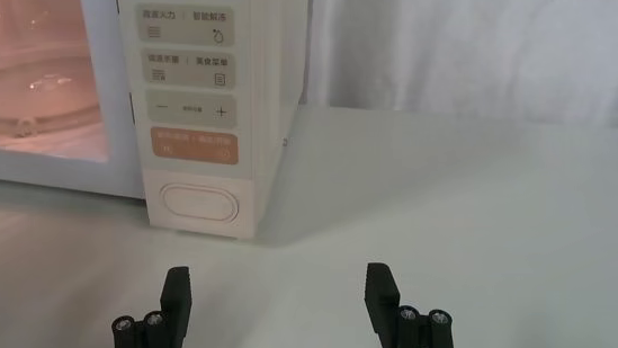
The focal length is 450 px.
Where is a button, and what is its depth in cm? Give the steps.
Location: (186, 201)
Edges: (161, 197), (237, 207)
Size in pixels = sqrt((237 - 161)**2 + (207 - 197)**2) = 77 px
Actual size ~ 5.6 cm
Depth = focal length * actual size / size in pixels = 450 * 5.6 / 77 = 32.7 cm
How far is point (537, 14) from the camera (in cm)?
53.1
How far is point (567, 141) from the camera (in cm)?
48.2
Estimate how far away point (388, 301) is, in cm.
15.5
